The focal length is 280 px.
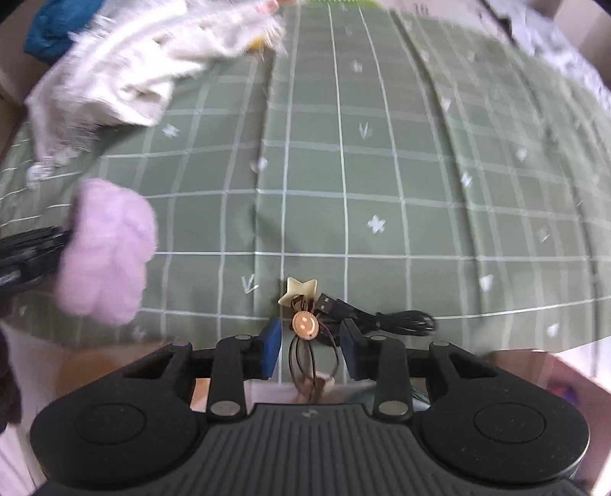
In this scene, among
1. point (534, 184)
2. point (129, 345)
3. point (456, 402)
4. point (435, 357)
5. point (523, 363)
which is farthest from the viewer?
point (534, 184)

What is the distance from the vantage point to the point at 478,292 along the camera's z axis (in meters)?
0.207

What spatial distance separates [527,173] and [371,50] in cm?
23.9

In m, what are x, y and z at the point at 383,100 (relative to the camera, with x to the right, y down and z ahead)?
(0.075, -0.164, 0.255)

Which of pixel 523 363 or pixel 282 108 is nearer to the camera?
pixel 523 363

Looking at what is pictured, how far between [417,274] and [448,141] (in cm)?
14.6

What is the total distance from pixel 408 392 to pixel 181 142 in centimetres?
26.9

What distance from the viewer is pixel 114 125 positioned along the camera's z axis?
229mm

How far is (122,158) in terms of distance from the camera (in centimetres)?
22.4

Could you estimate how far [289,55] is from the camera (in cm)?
27.2

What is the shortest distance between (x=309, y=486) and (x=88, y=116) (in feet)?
1.015

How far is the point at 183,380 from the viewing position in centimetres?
6.9

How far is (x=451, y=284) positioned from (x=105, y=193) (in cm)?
24.6

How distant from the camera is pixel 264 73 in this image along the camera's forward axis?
26.2 cm

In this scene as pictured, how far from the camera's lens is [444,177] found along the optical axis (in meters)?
0.234

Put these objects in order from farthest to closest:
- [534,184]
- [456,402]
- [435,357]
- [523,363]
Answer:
[534,184] > [523,363] > [435,357] > [456,402]

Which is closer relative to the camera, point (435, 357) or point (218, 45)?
point (435, 357)

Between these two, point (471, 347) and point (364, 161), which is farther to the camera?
point (364, 161)

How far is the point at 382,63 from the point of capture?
0.898 feet

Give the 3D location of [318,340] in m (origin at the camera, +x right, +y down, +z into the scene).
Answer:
(0.005, 0.059, 0.200)

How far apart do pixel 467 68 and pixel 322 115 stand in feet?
0.807

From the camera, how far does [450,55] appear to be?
0.290 m

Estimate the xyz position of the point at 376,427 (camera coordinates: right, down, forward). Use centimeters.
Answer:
(1.4, 3.6, 5.1)
